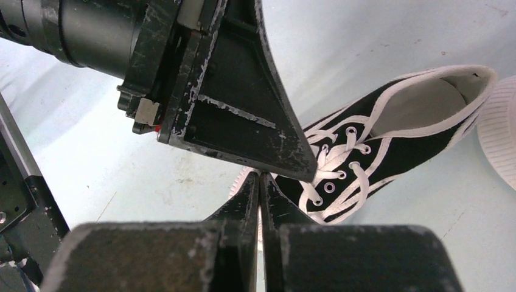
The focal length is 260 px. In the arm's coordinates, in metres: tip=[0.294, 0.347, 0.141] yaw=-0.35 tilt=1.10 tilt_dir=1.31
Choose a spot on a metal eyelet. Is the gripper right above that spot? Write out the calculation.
Metal eyelet: at (328, 185)
Where the gripper would land: (283, 189)
Error right in the image ≈ 0.044 m
Error up in the image ≈ 0.000 m
Image right, in the arm's axes = (cos(yaw), sin(yaw)) = (cos(-0.35), sin(-0.35)) = (0.939, -0.343)
Image up, in the arm's axes = (-sin(yaw), cos(yaw)) = (0.343, 0.939)
Move = error right · image right + error up · image up = 0.044 · (0.939, -0.343) + 0.000 · (0.343, 0.939) = (0.041, -0.015) m
Target = tip + move = (0.294, 0.347) + (0.041, -0.015) = (0.335, 0.332) m
Length of the move = √(0.041² + (-0.015)²) = 0.044 m
Lined up (within 0.02 m)? 0.044 ≥ 0.02, so no
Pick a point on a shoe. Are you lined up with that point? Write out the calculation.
Shoe: at (376, 138)
Where the gripper would land: (283, 189)
Error right in the image ≈ 0.082 m
Error up in the image ≈ 0.035 m
Image right, in the arm's axes = (cos(yaw), sin(yaw)) = (cos(-0.35), sin(-0.35)) = (0.939, -0.343)
Image up, in the arm's axes = (-sin(yaw), cos(yaw)) = (0.343, 0.939)
Move = error right · image right + error up · image up = 0.082 · (0.939, -0.343) + 0.035 · (0.343, 0.939) = (0.089, 0.005) m
Target = tip + move = (0.294, 0.347) + (0.089, 0.005) = (0.383, 0.352) m
Length of the move = √(0.089² + 0.005²) = 0.089 m
Lined up (within 0.02 m)? 0.089 ≥ 0.02, so no
